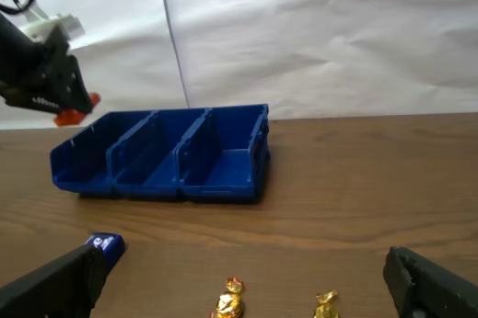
Prompt: How long is the blue tray physically? Give it in meters. Tell me briefly.
Response: 0.311m end to end.

